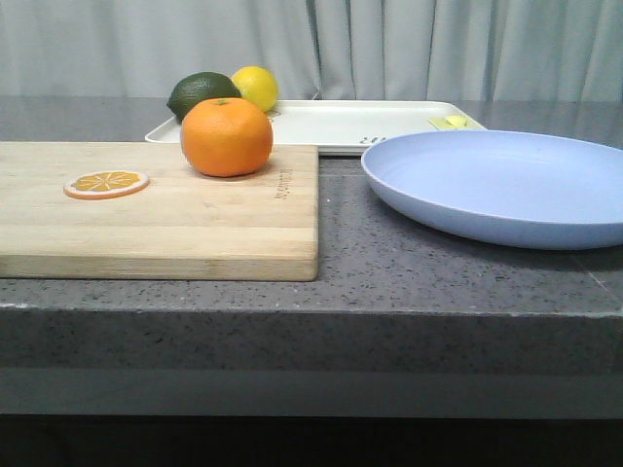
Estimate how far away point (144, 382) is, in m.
0.288
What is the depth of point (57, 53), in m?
0.808
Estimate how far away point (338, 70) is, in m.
0.805
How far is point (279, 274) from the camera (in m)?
0.265
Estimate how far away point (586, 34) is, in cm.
82.2
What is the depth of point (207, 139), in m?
0.356
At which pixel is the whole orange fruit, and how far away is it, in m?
(221, 137), 0.356 m
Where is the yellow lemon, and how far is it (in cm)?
(256, 85), 64.1 cm
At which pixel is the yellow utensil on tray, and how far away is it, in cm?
(451, 122), 60.4 cm
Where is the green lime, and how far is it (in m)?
(193, 89), 0.585 m
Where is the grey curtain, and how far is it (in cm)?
(50, 49), 80.4 cm
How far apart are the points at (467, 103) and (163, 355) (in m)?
0.741
